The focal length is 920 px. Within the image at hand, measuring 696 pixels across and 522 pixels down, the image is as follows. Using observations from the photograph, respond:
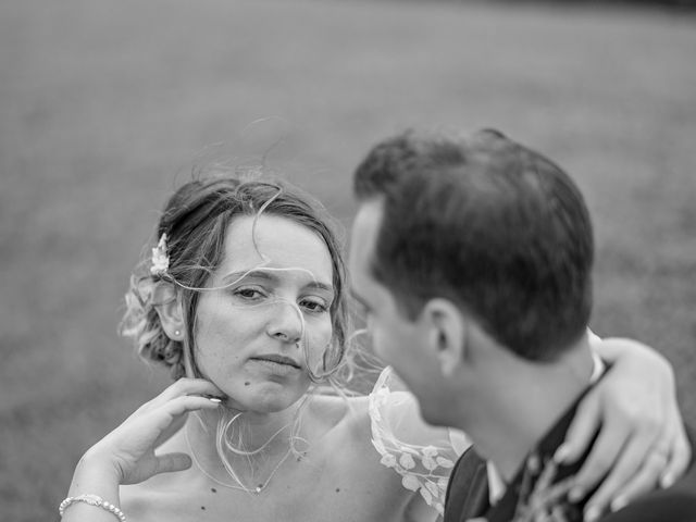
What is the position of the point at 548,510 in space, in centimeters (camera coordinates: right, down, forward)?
(50, 62, 230)

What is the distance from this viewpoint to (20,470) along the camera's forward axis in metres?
7.14

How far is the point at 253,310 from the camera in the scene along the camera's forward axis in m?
3.57

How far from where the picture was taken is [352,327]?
4195 mm

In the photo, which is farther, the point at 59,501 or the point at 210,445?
the point at 59,501

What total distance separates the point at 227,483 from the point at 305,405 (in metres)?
0.47

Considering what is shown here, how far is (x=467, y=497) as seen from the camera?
9.77 feet

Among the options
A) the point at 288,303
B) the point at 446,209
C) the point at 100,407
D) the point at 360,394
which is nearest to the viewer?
the point at 446,209

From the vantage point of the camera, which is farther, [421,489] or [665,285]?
[665,285]

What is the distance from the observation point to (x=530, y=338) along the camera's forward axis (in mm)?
2262

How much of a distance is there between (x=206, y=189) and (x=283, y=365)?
0.91m

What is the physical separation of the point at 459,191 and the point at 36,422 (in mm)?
6648

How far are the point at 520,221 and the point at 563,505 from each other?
2.38 feet

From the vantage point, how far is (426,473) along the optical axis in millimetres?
3797

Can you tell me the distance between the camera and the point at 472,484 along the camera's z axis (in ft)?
9.69

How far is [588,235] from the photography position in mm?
2293

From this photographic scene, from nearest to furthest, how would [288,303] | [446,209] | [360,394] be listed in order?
[446,209]
[288,303]
[360,394]

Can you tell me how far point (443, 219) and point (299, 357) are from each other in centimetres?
146

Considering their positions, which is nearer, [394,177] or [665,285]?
[394,177]

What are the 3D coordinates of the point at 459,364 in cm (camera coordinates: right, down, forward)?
(28, 26, 230)

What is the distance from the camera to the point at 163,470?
12.2ft

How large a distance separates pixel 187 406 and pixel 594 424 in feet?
5.72

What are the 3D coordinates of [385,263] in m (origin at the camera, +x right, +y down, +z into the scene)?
(0.10, 0.01, 2.37)
